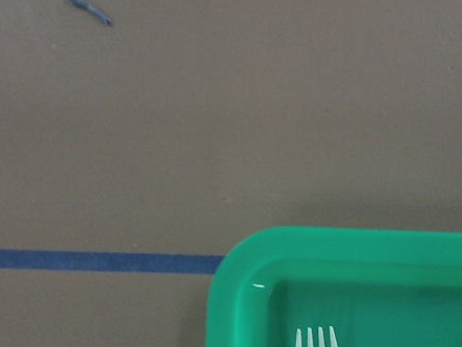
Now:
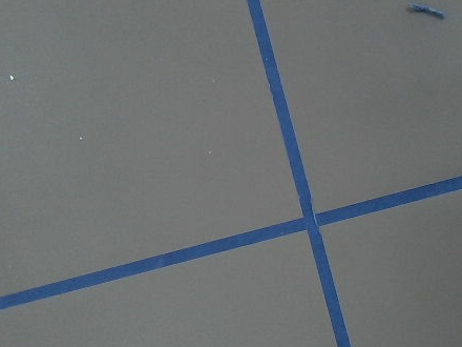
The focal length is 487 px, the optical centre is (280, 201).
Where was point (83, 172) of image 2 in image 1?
out of view
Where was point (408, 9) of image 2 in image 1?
[65, 0]
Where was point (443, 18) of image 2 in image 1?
[108, 25]
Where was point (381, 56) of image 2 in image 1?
[12, 54]
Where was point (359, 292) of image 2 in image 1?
out of view
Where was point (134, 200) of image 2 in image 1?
out of view
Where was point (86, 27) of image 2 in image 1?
out of view
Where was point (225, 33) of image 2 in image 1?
out of view
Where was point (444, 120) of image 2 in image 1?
[64, 165]
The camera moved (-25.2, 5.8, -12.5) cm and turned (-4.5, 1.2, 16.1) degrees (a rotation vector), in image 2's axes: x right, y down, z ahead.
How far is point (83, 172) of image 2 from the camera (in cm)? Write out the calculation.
Same point in image 1: out of view, so can't triangulate
Estimated depth ≈ 39.6 cm
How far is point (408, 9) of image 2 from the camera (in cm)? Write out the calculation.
Same point in image 1: (65, 0)
Lens distortion: small
With the camera's turn undone = (65, 0) rotated by (4.5, -1.2, -16.1) degrees = (-9, 25)
Shift in x = -9 − 408 = -417 px
Pixels from centre = -9 − 280 = -289 px
Depth = (focal length × move right − pixels from centre × move ahead) ÷ shift = (487 × (-25.2) − (-289) × (-12.5)) ÷ (-417) = (-12272.4 − 3612.5) ÷ (-417) = -15884.9 ÷ (-417) = 38.1 cm
